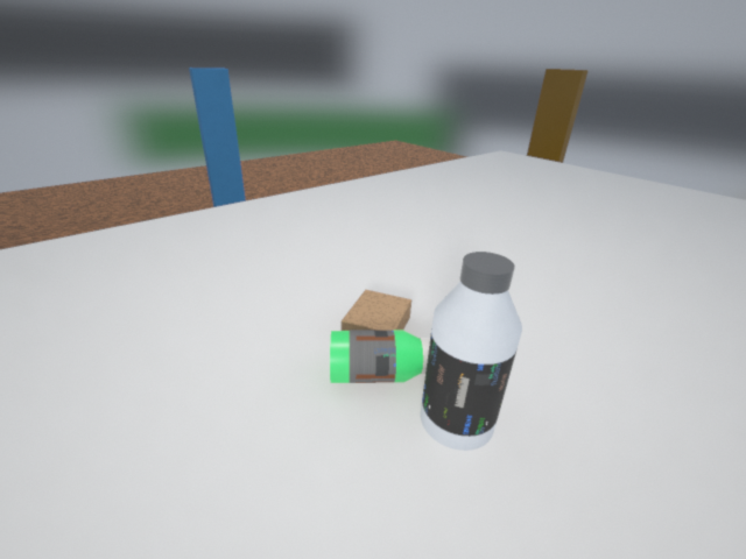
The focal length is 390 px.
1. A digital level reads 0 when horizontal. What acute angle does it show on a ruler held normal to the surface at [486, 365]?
About 1 degree
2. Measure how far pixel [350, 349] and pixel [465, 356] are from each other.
About 10.2 cm
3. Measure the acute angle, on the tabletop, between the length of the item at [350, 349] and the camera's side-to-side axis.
About 3 degrees
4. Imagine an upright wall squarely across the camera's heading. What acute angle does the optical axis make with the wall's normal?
About 30 degrees
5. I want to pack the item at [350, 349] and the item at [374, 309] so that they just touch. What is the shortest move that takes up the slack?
About 0.6 cm
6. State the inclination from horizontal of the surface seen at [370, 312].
About 0 degrees
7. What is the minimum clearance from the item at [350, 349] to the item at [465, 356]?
About 0.6 cm
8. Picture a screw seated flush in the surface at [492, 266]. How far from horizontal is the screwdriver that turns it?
About 90 degrees
